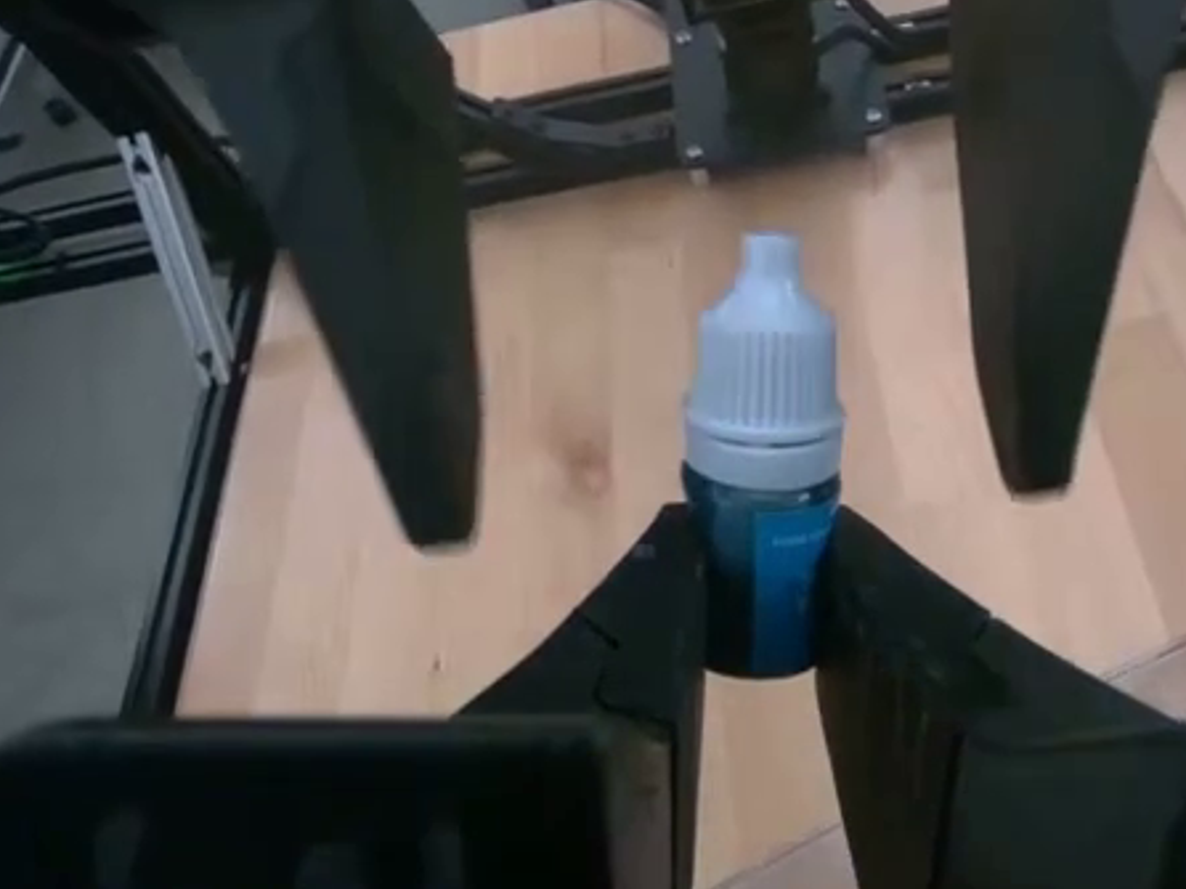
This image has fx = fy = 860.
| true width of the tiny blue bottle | 1.7 centimetres |
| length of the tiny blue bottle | 4.9 centimetres |
